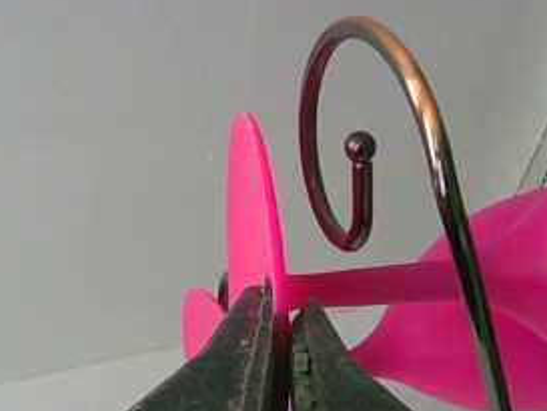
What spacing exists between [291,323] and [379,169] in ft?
1.455

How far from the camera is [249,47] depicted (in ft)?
1.525

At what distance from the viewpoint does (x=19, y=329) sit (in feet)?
1.772

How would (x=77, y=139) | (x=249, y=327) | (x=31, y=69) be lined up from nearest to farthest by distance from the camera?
(x=249, y=327) < (x=31, y=69) < (x=77, y=139)

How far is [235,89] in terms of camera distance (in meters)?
0.481

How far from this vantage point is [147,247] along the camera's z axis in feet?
1.766

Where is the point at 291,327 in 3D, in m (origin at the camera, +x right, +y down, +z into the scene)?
(0.003, 0.020, 0.132)

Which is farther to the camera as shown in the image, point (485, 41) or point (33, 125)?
point (485, 41)

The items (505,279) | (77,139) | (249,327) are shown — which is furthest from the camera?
(77,139)

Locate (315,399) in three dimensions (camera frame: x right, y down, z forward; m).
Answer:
(0.005, 0.023, 0.092)

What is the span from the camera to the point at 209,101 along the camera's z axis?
480mm

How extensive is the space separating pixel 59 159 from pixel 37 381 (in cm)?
19.0

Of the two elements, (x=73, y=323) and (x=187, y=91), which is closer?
(x=187, y=91)

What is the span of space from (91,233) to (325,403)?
0.440 meters

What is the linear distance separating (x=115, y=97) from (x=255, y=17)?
93 mm

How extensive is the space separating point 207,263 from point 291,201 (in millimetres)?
75

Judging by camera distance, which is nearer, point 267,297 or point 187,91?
point 267,297

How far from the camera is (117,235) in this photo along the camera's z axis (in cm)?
52.1

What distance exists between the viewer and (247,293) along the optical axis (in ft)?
0.472

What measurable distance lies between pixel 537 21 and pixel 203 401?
1.609 ft

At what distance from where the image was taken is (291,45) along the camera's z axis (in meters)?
0.475

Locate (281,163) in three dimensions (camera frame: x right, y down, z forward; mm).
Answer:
(6, -28, 533)

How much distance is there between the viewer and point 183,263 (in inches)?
22.01
